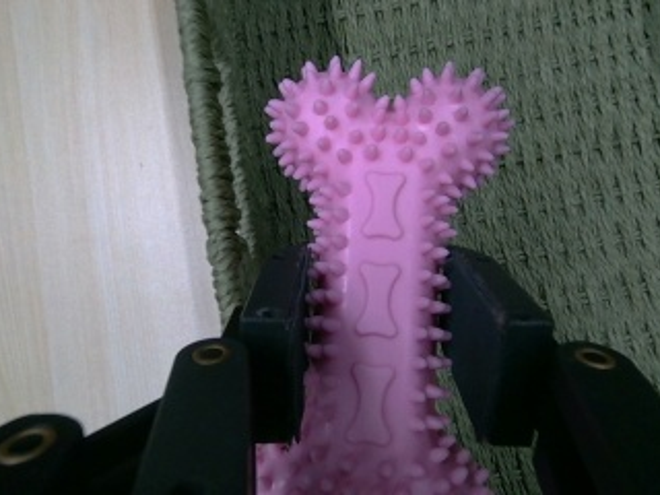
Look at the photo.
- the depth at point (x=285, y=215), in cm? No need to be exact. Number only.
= 24
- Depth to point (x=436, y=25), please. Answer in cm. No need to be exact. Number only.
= 25
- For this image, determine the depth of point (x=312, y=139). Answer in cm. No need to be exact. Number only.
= 9
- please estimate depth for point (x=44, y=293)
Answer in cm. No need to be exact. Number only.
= 24
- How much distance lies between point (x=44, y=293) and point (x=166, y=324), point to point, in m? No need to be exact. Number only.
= 0.07
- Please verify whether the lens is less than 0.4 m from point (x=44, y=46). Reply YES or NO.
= YES
